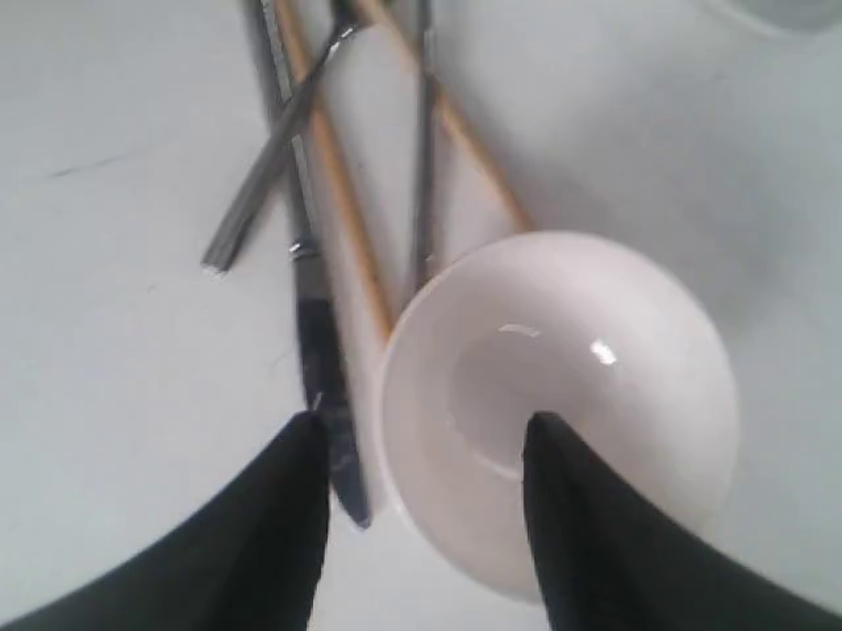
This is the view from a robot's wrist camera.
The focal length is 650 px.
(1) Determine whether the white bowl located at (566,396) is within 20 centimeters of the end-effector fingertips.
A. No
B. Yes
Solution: B. Yes
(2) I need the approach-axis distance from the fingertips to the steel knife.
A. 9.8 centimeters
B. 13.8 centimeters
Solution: A. 9.8 centimeters
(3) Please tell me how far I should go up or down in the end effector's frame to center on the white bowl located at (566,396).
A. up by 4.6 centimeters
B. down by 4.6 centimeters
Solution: B. down by 4.6 centimeters
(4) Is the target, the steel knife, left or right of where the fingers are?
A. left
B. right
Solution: A. left
